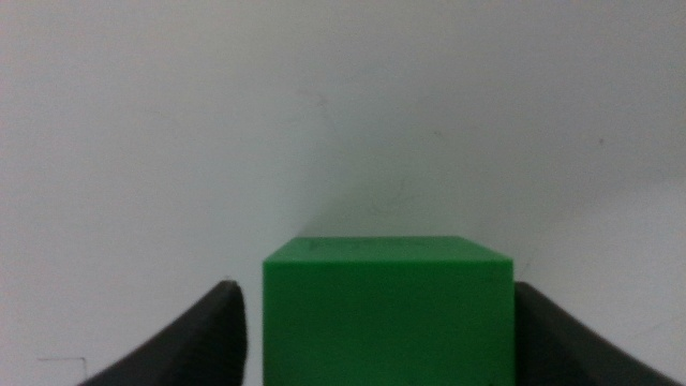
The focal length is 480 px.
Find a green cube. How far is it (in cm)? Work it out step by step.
Position in the image: (389, 307)
Opposite edges: (264, 311), (513, 311)
Span in pixels = 513 - 264 = 249 px
Real span ≈ 4.7 cm
Distance = focal length * real span / span in pixels = 480 * 4.7 / 249 = 9.1 cm
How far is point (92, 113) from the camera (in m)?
0.148
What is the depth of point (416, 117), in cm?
14.8
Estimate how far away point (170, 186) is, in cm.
14.7
